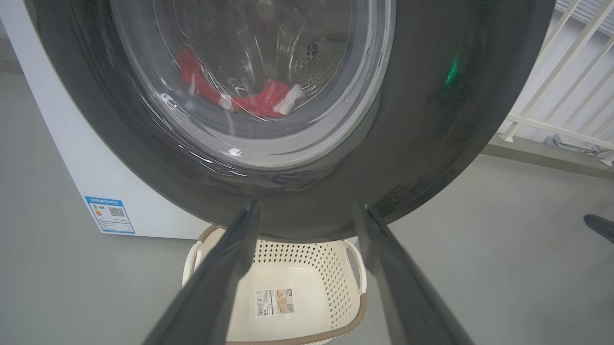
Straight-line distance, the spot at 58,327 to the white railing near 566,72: 2158 mm.
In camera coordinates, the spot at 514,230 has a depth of 839 mm.
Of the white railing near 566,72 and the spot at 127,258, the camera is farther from the white railing near 566,72.
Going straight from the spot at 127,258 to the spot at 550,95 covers 2035 mm.
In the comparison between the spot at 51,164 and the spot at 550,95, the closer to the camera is the spot at 51,164.
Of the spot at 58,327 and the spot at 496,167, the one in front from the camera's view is the spot at 58,327.
